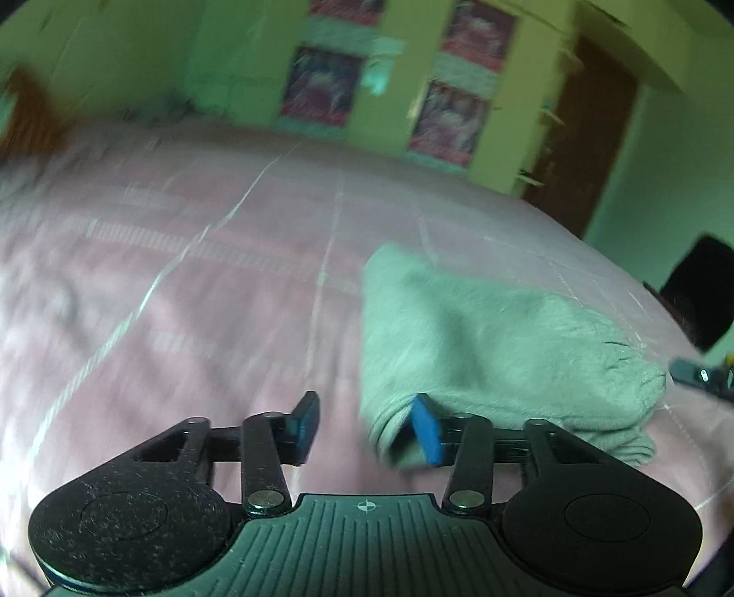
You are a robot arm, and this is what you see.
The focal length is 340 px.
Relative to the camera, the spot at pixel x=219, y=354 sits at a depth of 9 inches.
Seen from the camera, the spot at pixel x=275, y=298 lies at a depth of 12 inches.
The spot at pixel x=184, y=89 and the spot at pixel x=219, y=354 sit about 80 inches from each other.
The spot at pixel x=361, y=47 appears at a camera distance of 56 inches.
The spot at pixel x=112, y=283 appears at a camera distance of 10 inches.
